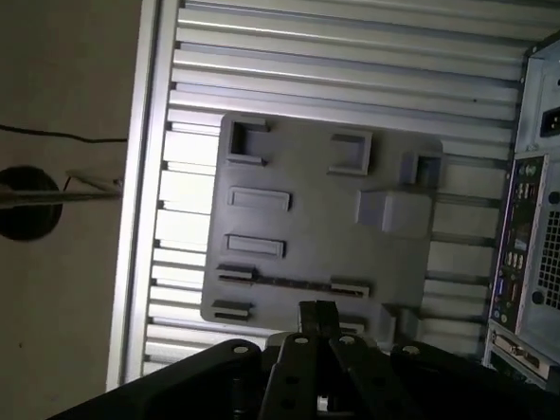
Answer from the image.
(1) Is the point at (x=73, y=116) nearer the camera than the grey plastic fixture at pixel (x=305, y=220) is?
Solution: no
(2) What's the range from the camera to the thin dark strip at pixel (x=296, y=283) (cm)?
Solution: Close to 36.5 cm.
(3) Nearer to camera: the point at (x=106, y=237), or the point at (x=539, y=141)?
Solution: The closer one is the point at (x=539, y=141).
(4) What's the distance from my viewpoint to the point at (x=192, y=25) (cm)?
Solution: I'd estimate 36.9 cm.
